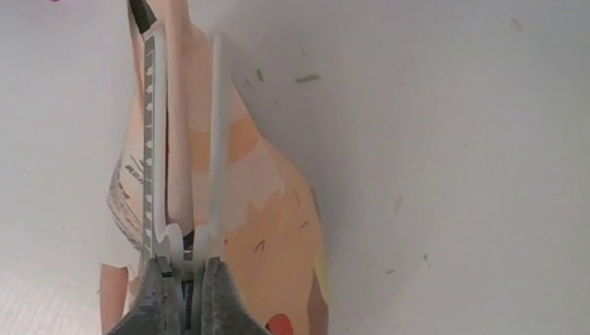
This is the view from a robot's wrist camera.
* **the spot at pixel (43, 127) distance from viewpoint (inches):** 12.6
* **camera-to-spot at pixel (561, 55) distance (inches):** 12.6
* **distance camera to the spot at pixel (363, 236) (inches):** 12.7
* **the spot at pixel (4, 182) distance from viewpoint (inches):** 12.7
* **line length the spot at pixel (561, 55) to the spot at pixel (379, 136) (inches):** 3.8
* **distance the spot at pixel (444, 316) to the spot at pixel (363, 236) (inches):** 2.4
